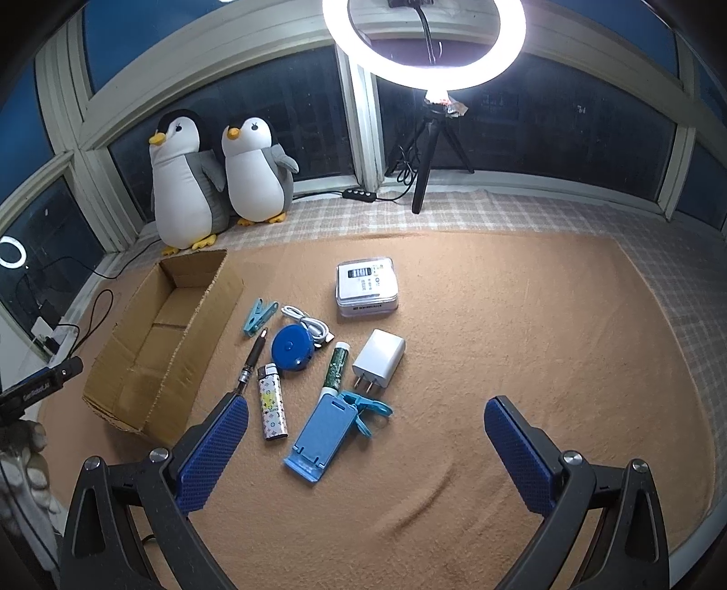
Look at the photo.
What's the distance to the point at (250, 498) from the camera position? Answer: Around 20.4 centimeters.
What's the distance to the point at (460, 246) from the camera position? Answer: Around 38.6 centimeters.
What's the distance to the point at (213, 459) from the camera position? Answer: Around 7.6 centimeters.
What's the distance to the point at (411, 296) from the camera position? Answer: Around 33.5 centimeters.
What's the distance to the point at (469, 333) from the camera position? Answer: Around 29.2 centimeters.
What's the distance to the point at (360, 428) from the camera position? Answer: Around 22.8 centimeters.
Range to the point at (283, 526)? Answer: Around 18.6 centimeters.
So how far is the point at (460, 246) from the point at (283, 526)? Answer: Around 40.7 centimeters.
